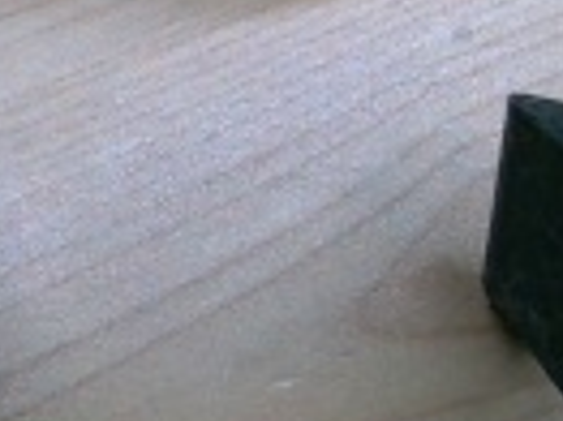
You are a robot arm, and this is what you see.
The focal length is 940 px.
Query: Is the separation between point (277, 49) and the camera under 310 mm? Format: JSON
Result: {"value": true}
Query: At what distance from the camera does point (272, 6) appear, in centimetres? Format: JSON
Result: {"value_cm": 12.5}
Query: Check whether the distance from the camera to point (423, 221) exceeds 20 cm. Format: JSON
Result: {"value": false}
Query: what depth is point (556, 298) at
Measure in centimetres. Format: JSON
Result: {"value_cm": 8.9}
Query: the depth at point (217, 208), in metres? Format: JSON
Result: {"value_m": 0.112}
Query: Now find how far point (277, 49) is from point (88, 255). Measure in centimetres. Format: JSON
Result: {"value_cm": 3.7}
